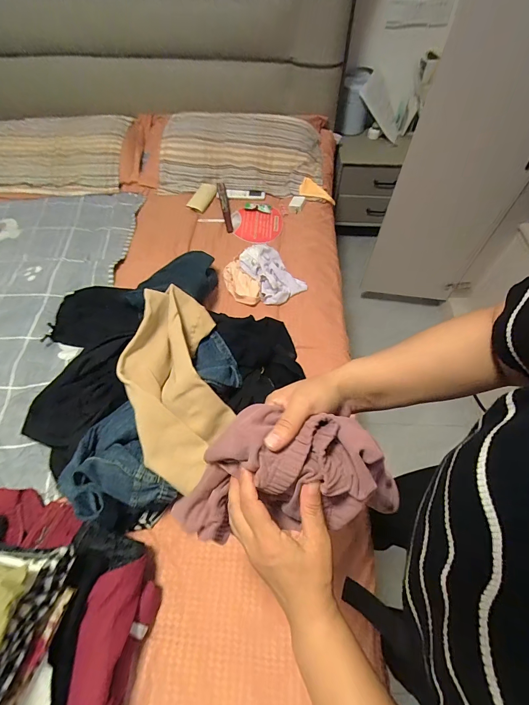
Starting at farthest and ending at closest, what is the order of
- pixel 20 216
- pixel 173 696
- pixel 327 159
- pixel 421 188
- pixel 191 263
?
pixel 327 159 > pixel 20 216 > pixel 421 188 > pixel 191 263 > pixel 173 696

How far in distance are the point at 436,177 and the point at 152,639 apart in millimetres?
1445

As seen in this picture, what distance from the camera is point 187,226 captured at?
4.353 ft

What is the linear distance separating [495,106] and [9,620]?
1.450 meters

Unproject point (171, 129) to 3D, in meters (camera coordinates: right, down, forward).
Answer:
(-0.433, -1.039, 1.559)

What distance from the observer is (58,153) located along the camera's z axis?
4.911 ft

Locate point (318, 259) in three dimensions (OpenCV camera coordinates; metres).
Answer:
(0.190, -0.324, 1.169)

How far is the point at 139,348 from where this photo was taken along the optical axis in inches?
30.31

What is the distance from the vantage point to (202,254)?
1096 millimetres

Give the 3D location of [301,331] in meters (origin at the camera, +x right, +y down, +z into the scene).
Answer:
(0.110, -0.062, 1.005)

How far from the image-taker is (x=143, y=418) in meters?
0.707

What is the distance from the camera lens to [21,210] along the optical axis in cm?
141.2

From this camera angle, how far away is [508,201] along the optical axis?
46.28 inches

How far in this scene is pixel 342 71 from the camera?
1531 mm

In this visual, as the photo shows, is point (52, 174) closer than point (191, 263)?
No

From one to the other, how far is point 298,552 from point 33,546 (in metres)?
0.640

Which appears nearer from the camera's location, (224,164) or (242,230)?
(242,230)

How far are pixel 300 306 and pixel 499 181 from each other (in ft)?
2.587

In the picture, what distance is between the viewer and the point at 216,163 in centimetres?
146.6

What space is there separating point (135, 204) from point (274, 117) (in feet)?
2.376

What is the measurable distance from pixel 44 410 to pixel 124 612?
1.549 ft

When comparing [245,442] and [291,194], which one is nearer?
[245,442]

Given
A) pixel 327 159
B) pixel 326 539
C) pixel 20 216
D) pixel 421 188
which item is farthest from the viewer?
pixel 327 159
